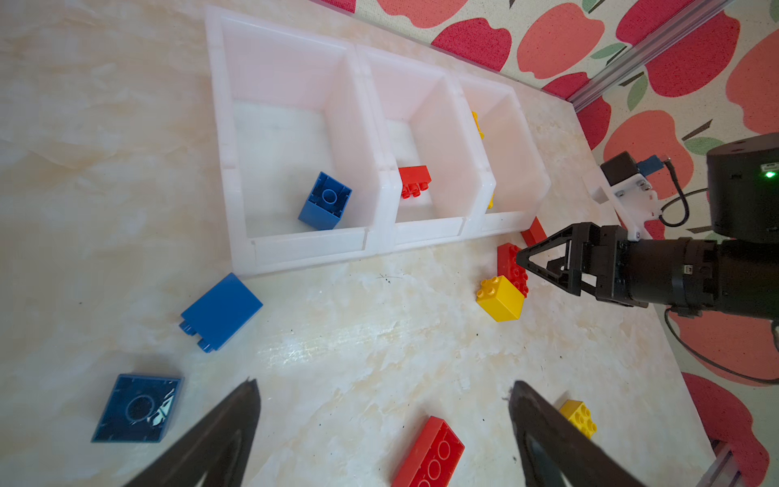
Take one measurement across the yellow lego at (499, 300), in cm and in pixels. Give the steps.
Real size ≈ 4.3 cm
Edge pixels: (487, 312), (514, 286)
Size in pixels = √((514 - 487)² + (312 - 286)²) = 37 px
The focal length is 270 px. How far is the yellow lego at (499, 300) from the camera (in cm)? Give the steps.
Distance from the camera = focal length × real size / size in pixels = 270 × 4.3 / 37 = 31.4 cm
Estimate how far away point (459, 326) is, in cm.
31.2
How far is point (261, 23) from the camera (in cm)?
21.6
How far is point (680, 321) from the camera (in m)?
0.554
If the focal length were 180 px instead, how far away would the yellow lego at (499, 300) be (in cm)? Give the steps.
Distance from the camera = focal length × real size / size in pixels = 180 × 4.3 / 37 = 20.9 cm
